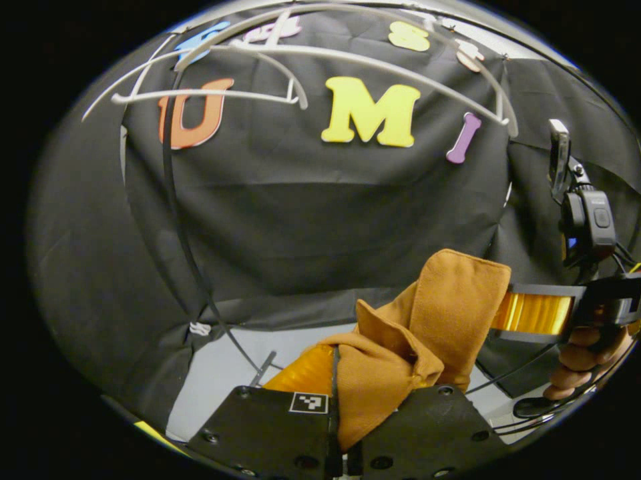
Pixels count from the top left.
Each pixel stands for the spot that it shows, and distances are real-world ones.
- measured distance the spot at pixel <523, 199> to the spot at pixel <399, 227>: 600 mm
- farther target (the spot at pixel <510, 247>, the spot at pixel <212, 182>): the spot at pixel <510, 247>
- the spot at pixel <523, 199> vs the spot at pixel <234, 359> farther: the spot at pixel <234, 359>
